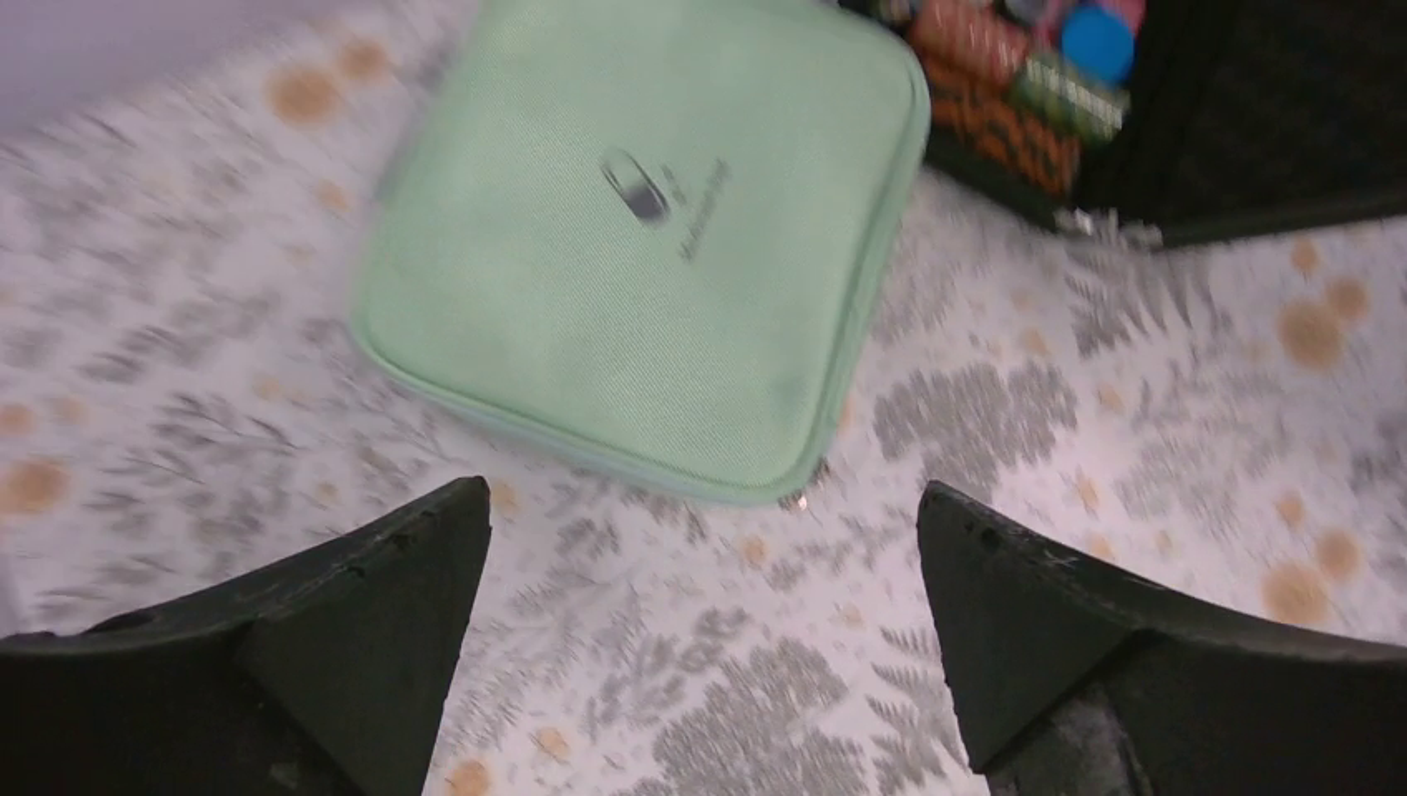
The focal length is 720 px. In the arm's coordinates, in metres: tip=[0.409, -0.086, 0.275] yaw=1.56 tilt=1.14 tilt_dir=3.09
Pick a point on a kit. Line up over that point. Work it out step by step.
Kit: at (1165, 123)
Going straight down, the gripper lands at: (662, 560)
Error right in the picture: about 0.301 m
Error up in the picture: about 0.262 m
Picture right, in the arm's axes = (cos(yaw), sin(yaw)) = (cos(1.56), sin(1.56)) = (0.011, 1.000)
Picture up, in the arm's axes = (-sin(yaw), cos(yaw)) = (-1.000, 0.011)
Move = error right * picture right + error up * picture up = 0.301 * (0.011, 1.000) + 0.262 * (-1.000, 0.011) = (-0.259, 0.304) m
Target = tip + move = (0.409, -0.086) + (-0.259, 0.304) = (0.150, 0.218) m
Length of the move = sqrt((-0.259)^2 + 0.304^2) = 0.399 m
Lined up to begin with (within 0.02 m)? 0.399 >= 0.02, so no
